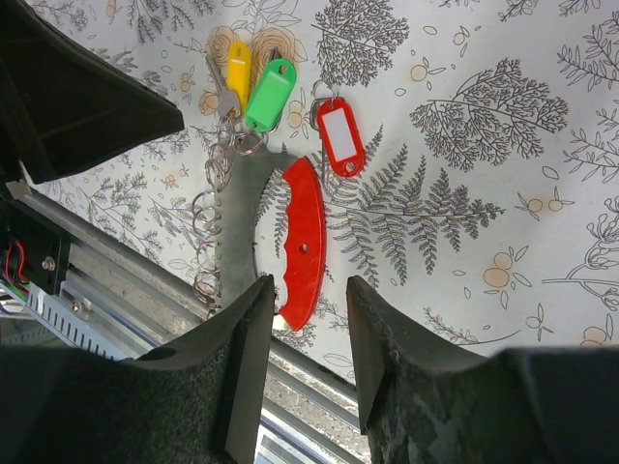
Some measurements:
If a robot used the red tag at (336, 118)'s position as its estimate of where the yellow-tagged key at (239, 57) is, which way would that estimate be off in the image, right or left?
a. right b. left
a

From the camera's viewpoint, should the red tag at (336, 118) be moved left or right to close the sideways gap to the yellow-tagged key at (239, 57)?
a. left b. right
a

